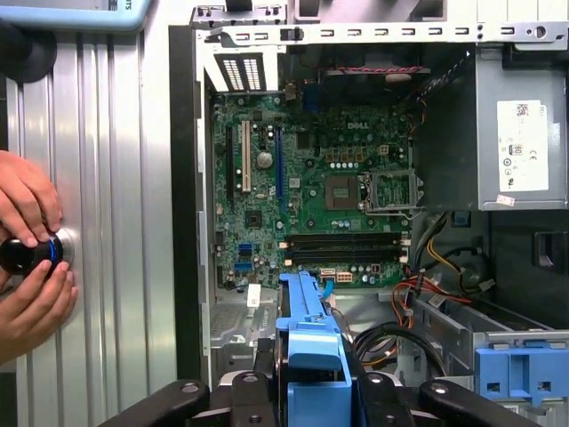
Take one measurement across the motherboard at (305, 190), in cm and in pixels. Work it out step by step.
Actual size ≈ 24.4 cm
Opposite edges: (215, 191), (416, 189)
Apparent size = sqrt((416 - 215)^2 + (191 - 189)^2) = 201 px
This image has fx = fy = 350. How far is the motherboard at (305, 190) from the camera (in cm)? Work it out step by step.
Distance = focal length * actual size / apparent size = 350 * 24.4 / 201 = 42.5 cm
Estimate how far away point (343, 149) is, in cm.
44.0
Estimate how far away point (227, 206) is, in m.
0.439
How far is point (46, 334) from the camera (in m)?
0.442
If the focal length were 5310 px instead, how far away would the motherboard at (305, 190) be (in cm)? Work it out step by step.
Distance = focal length * actual size / apparent size = 5310 * 24.4 / 201 = 644.6 cm
